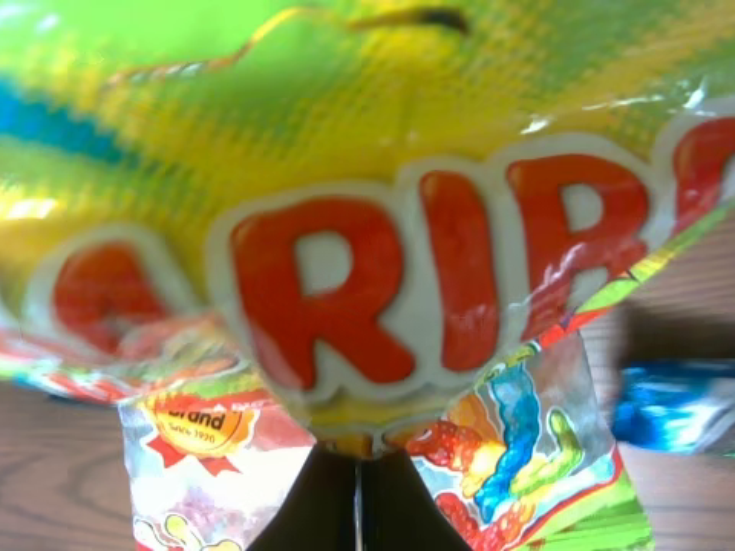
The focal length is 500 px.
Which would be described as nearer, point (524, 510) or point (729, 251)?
point (524, 510)

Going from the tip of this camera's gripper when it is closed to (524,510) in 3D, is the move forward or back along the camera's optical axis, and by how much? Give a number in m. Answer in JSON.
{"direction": "forward", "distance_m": 0.031}

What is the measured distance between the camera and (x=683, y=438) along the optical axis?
217 millimetres

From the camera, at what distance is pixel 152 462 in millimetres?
124

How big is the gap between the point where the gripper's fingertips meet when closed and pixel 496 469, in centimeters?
4.6

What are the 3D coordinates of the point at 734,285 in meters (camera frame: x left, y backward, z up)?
(-0.173, -0.236, -0.005)

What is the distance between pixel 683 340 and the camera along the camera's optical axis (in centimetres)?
24.9

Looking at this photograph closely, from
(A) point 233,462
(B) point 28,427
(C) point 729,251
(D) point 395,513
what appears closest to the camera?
(D) point 395,513

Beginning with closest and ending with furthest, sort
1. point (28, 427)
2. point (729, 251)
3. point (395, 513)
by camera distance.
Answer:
point (395, 513) → point (729, 251) → point (28, 427)

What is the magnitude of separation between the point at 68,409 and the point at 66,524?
0.375 ft

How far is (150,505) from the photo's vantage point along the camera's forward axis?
0.417ft

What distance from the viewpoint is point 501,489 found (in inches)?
4.85

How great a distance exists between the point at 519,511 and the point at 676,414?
0.13 meters

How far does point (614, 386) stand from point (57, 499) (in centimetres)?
41.6

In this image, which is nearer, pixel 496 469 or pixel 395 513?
pixel 395 513

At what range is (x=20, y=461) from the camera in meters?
0.39

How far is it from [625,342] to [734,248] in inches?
2.54

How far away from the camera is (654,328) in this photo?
0.821 ft

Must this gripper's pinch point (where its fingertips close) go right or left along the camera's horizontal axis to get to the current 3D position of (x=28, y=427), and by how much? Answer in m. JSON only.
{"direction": "left", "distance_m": 0.256}

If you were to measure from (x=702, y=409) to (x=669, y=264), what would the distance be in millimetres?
68

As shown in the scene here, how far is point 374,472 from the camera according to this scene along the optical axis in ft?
0.23

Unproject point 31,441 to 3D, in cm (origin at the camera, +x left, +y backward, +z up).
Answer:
(25.9, -37.5, -12.8)

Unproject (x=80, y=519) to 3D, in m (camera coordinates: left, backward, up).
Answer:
(0.230, -0.390, -0.196)

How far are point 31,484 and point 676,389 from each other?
45.5 centimetres

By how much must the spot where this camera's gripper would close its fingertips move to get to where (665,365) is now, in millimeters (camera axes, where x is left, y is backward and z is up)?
(-144, -143, -8)

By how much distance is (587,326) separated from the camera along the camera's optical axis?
0.843 ft
